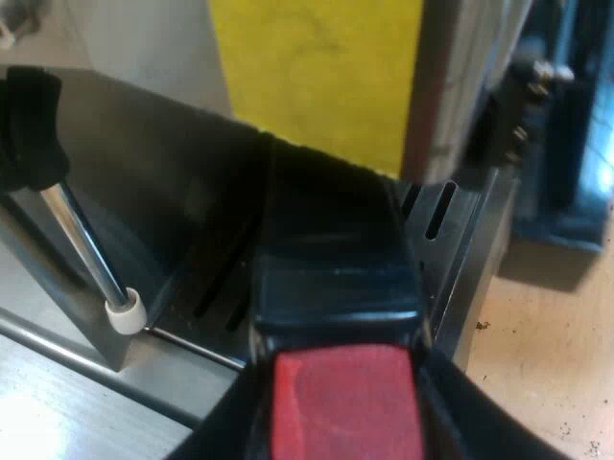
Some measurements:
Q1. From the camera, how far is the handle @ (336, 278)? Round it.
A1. 0.08 m.

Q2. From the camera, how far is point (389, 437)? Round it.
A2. 0.08 m.

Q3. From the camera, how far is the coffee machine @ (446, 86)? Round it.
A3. 0.06 m.

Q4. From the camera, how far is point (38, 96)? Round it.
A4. 0.14 m.

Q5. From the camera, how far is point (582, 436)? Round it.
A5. 0.28 m.

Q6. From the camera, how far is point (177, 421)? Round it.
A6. 0.23 m.

